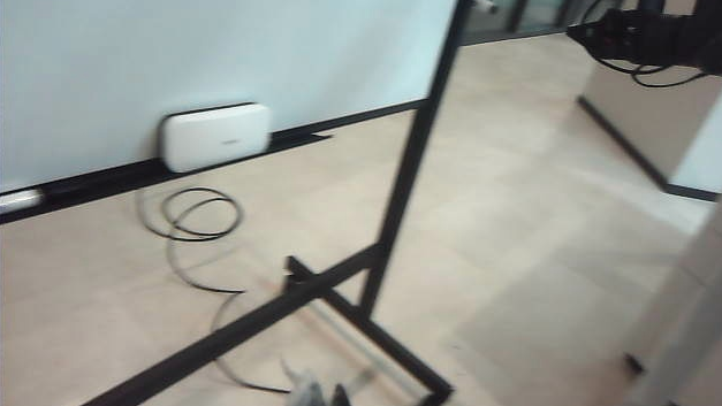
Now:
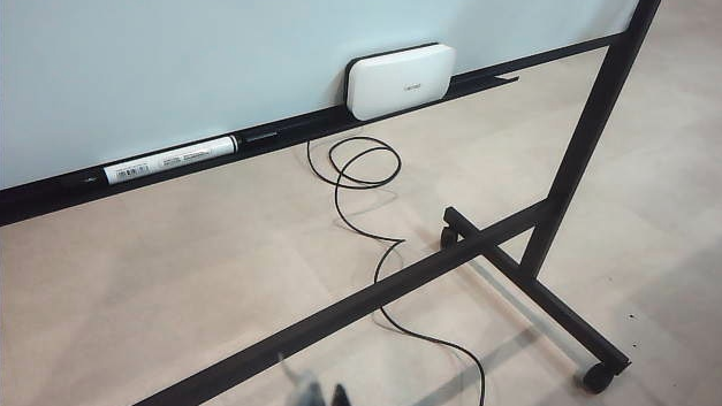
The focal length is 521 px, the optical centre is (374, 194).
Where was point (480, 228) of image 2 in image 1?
[316, 272]
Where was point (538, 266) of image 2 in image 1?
[372, 306]
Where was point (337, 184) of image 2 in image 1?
[172, 237]
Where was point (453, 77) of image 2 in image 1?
[271, 133]
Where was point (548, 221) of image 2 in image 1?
[378, 263]
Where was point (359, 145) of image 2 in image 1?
[195, 197]
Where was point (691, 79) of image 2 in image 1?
[500, 136]
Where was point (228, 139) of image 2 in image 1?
[29, 193]
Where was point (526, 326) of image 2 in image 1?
[365, 366]
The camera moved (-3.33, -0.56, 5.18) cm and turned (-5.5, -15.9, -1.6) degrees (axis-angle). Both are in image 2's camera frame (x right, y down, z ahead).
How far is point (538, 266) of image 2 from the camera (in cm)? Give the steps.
Match in image 1: (372, 306)
Lens distortion: small
Corrected for the turn = (372, 306) rotated by (5.5, 15.9, 1.6) degrees = (517, 259)
Parallax in x = 517 − 538 = -21 px
Pixels from centre = 517 − 374 = 143 px
Depth = (focal length × move right − pixels from centre × move ahead) / parallax = (521 × (-3.33) − 143 × 5.18) / (-21) = (-1734.93 − 740.74) / (-21) = -2475.67 / (-21) = 117.9 cm
